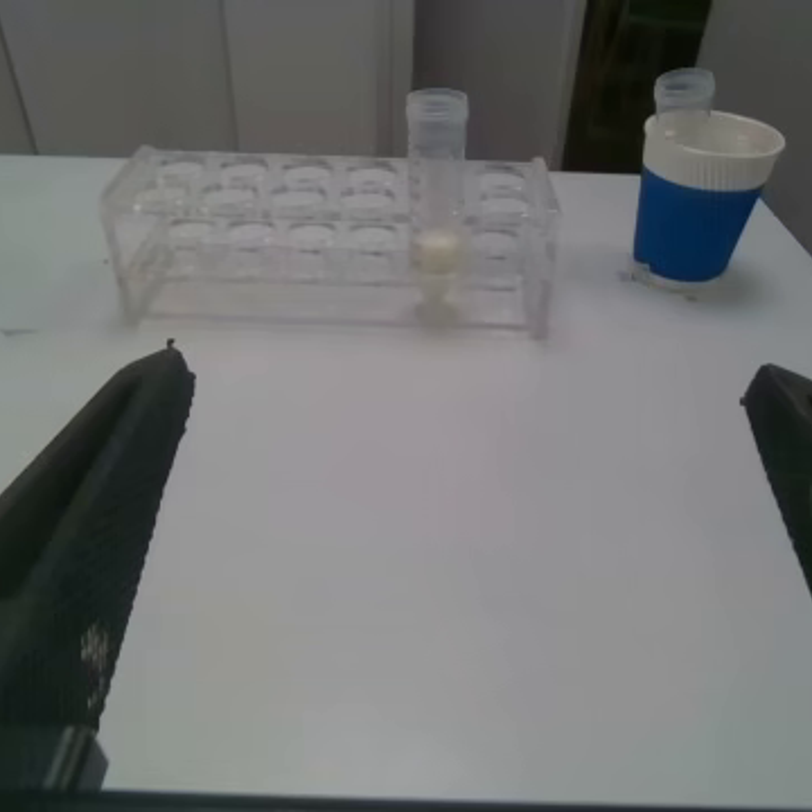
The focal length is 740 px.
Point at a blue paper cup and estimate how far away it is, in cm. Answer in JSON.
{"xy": [707, 179], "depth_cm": 40.2}
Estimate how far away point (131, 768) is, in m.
0.23
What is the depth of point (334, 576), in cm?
28.5
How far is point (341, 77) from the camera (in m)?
1.08
